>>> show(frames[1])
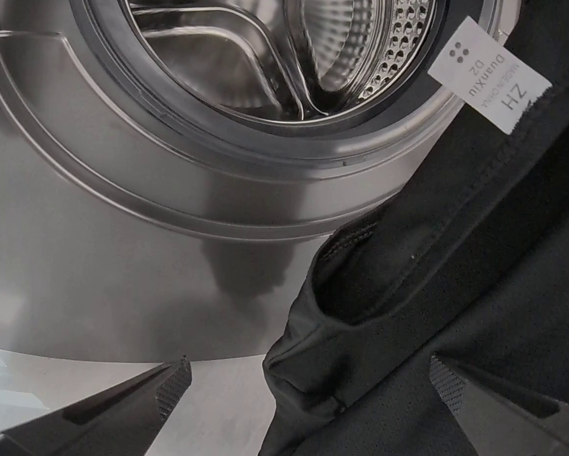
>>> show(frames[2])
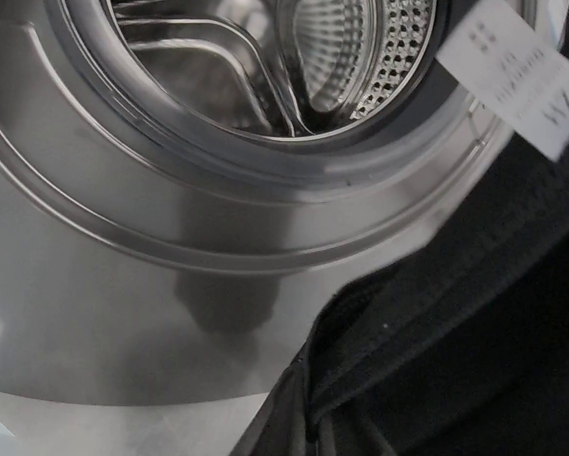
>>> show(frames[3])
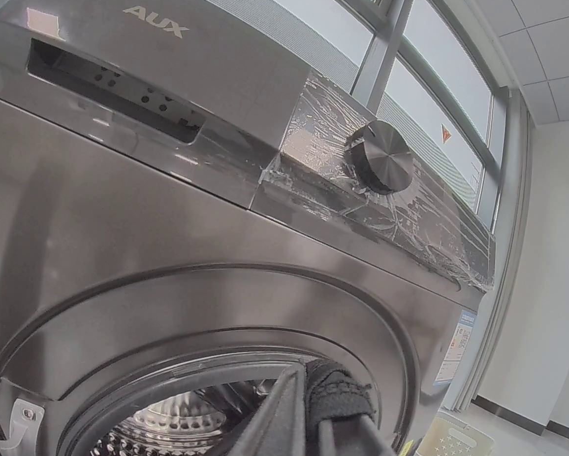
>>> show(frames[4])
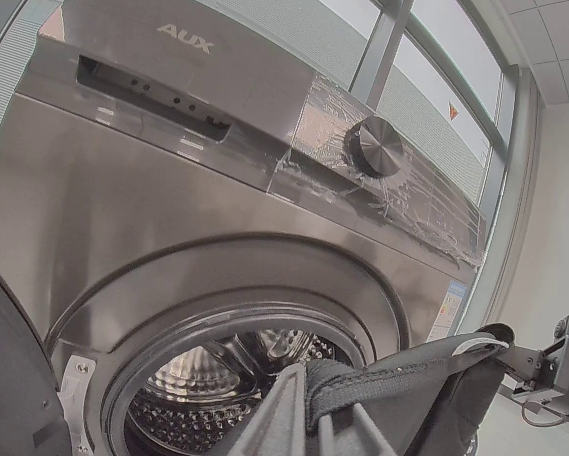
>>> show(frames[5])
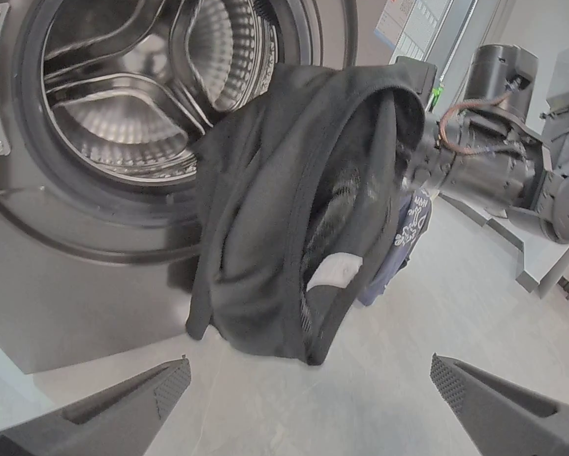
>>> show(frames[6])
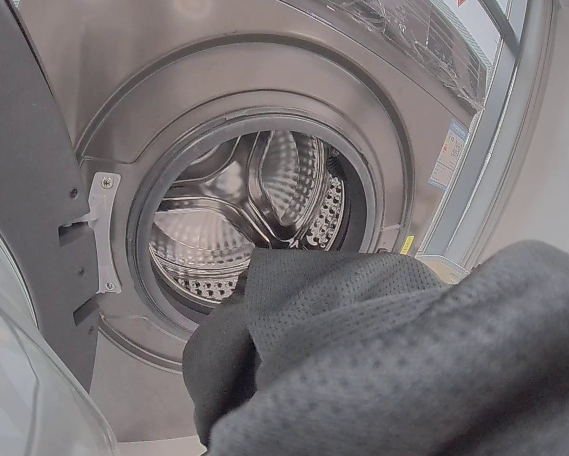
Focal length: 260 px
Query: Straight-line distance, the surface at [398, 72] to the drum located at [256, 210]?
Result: 42.1cm
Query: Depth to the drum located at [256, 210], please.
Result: 59.8cm
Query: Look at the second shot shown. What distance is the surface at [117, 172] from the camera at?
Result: 12.6cm
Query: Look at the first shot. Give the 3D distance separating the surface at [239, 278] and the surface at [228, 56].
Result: 35.3cm
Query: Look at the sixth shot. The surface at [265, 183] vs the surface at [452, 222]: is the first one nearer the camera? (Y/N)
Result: Y
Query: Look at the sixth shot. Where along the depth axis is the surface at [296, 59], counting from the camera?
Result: 22.1cm
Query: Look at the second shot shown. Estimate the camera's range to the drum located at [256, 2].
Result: 30.8cm
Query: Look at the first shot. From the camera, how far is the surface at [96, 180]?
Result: 15.0cm
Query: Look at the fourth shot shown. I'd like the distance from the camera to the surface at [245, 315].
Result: 21.5cm
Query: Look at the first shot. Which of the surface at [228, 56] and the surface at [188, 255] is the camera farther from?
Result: the surface at [228, 56]
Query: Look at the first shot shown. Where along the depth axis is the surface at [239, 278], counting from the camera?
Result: 24.2cm
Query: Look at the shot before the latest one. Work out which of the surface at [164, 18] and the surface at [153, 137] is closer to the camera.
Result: the surface at [164, 18]
